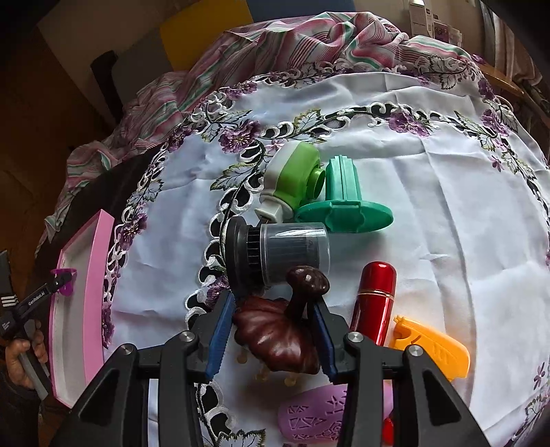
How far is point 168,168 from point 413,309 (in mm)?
351

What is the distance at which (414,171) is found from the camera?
0.170m

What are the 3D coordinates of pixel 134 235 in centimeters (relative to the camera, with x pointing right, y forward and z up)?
(-18.2, 24.1, 0.7)

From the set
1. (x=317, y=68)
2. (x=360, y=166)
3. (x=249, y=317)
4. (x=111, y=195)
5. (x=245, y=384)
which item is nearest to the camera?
(x=249, y=317)

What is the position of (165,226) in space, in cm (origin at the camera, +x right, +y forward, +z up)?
(-12.5, 23.0, 1.6)

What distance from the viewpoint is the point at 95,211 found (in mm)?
350

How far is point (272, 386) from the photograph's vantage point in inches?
4.96

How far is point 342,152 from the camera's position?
0.673 ft

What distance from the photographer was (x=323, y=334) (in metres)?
0.081

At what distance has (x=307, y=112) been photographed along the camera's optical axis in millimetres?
252

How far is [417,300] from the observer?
124 millimetres

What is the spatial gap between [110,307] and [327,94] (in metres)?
0.418

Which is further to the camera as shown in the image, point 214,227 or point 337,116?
point 337,116

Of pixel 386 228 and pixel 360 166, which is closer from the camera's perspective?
pixel 386 228

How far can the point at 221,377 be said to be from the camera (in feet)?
0.450

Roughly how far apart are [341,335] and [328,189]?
0.112 meters

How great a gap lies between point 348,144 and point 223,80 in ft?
1.340

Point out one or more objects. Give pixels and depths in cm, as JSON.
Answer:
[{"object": "dark brown massager", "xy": [278, 331], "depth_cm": 9.9}, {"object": "green-white dispenser", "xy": [292, 182], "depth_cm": 15.4}, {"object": "tray", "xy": [92, 296], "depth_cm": 18.7}, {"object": "white embroidered cloth", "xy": [430, 192], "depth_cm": 15.6}, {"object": "red tube", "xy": [374, 303], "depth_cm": 11.7}, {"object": "grey-black jar", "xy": [278, 253], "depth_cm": 13.0}]
